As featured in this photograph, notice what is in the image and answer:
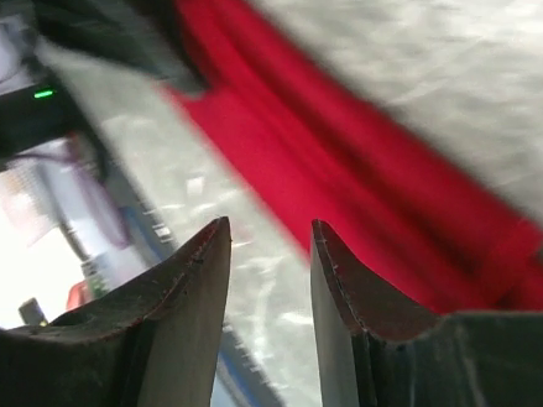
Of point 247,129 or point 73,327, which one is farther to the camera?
point 247,129

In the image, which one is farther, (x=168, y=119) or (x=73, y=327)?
(x=168, y=119)

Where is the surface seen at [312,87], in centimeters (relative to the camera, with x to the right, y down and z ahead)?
(1.4, -4.1, 16.8)

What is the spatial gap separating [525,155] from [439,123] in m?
0.03

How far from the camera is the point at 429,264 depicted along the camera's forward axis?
0.516 feet

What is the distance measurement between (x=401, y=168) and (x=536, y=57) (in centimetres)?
5.5

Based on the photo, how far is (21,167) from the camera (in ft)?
3.42

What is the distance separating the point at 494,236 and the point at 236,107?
0.389ft

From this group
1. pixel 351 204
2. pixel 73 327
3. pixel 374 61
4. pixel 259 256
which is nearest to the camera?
pixel 73 327

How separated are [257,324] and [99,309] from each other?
0.870ft

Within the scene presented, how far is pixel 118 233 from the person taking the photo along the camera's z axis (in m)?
0.57

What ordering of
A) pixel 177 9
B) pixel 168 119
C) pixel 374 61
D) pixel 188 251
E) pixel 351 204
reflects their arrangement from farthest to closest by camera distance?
pixel 168 119 → pixel 177 9 → pixel 351 204 → pixel 374 61 → pixel 188 251

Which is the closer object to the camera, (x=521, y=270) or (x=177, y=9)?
(x=521, y=270)

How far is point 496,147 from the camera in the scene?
0.410ft

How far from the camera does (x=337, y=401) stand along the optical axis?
0.08 metres

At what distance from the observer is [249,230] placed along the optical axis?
0.920 feet

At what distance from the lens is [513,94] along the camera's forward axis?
4.50 inches

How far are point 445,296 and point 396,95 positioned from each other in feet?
0.21

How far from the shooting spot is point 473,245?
14.2cm

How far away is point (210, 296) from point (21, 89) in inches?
18.64

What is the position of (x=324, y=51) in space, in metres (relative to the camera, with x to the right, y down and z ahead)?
(0.018, -0.052, 0.162)

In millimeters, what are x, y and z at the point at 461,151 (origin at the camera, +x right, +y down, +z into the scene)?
(54, -15, 135)

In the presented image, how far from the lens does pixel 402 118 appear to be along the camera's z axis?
147mm
